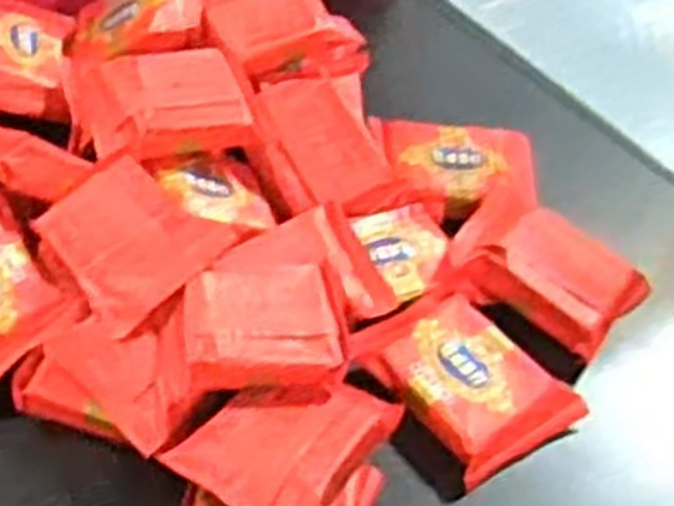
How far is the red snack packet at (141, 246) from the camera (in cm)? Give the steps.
Endpoints: (118, 337), (251, 227)
True size ≈ 7.7 cm
Size in the image = √((251 - 118)² + (337 - 227)²) = 173 px
Focal length ≈ 1050 px
Depth = focal length × true size / size in the image = 1050 × 7.7 / 173 = 46.7 cm
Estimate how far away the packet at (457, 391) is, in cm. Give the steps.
Endpoints: (407, 307), (532, 452)
True size ≈ 8.8 cm
Size in the image = √((532 - 407)² + (452 - 307)²) = 191 px
Depth = focal length × true size / size in the image = 1050 × 8.8 / 191 = 48.4 cm
